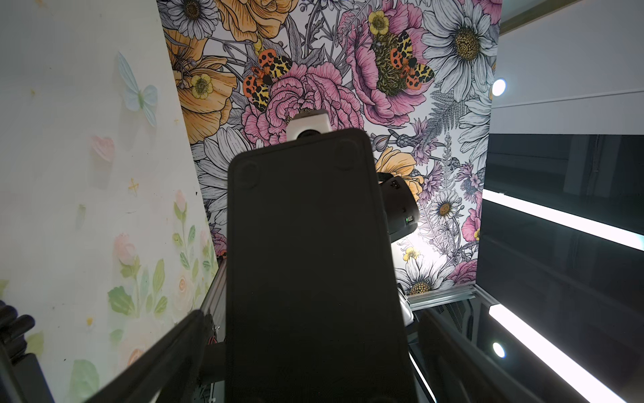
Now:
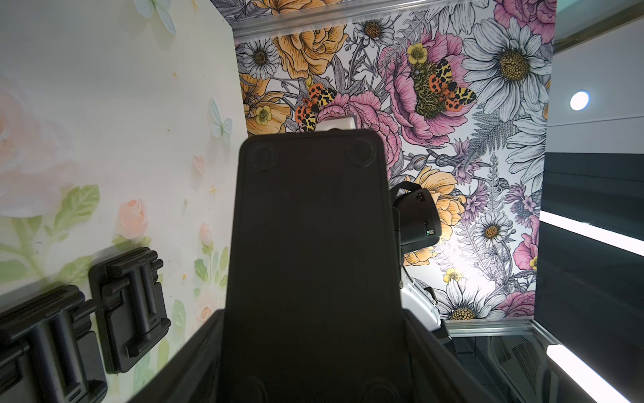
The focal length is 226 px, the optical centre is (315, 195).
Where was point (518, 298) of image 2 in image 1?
[464, 266]
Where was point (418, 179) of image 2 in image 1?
[380, 161]
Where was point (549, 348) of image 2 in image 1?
[491, 308]
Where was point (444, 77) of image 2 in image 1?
[405, 51]
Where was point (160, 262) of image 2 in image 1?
[27, 321]
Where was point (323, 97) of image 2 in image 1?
[276, 66]
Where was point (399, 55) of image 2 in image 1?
[361, 22]
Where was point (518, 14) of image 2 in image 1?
out of view
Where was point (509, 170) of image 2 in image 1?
[460, 149]
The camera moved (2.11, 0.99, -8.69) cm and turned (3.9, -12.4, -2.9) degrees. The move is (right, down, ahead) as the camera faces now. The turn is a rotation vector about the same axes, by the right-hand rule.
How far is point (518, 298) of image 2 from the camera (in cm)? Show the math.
Same point in image 1: (464, 266)
Lens distortion: small
With the camera's turn undone = (464, 266) rotated by (-3.9, 12.4, 2.9) degrees = (548, 310)
Disparity in x = 548 - 518 = 30 px
Pixels from centre = 548 - 315 = 233 px
Depth = (focal length * move right - pixels from centre * move ahead) / disparity = (226 * 2.11 - 233 * (-8.69)) / 30 = (476.86 - (-2024.77)) / 30 = 2501.63 / 30 = 83.4 cm
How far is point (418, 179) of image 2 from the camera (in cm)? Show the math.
Same point in image 1: (380, 161)
Lens distortion: small
With the camera's turn undone = (380, 161) rotated by (-3.9, 12.4, 2.9) degrees = (438, 179)
Disparity in x = 438 - 418 = 20 px
Pixels from centre = 438 - 315 = 123 px
Depth = (focal length * move right - pixels from centre * move ahead) / disparity = (226 * 2.11 - 123 * (-8.69)) / 20 = (476.86 - (-1068.87)) / 20 = 1545.73 / 20 = 77.3 cm
